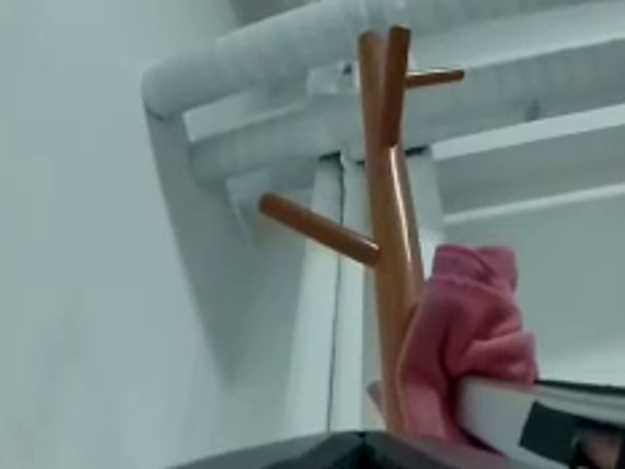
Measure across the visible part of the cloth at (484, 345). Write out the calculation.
Physical size: about 6.3 cm
Edges: (403, 345), (535, 345)
Size in pixels = 535 - 403 = 132 px
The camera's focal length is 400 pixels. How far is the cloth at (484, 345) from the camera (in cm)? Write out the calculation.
Distance from the camera = focal length * physical size / size in pixels = 400 * 6.3 / 132 = 19.1 cm
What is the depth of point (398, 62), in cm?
27.0
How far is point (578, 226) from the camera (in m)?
0.836
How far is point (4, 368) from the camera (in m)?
0.393
